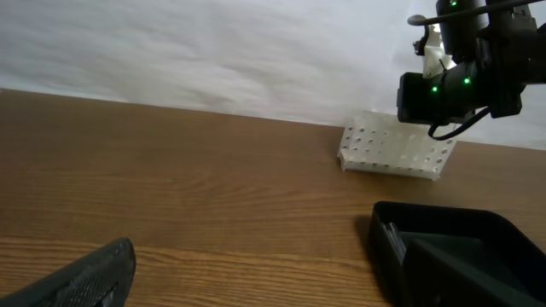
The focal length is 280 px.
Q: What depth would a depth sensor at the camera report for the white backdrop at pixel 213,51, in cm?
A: The depth is 56.0 centimeters.
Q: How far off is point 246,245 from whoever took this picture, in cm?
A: About 31.6 centimeters from the camera.
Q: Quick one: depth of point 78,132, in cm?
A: It's 47.5 centimeters away.
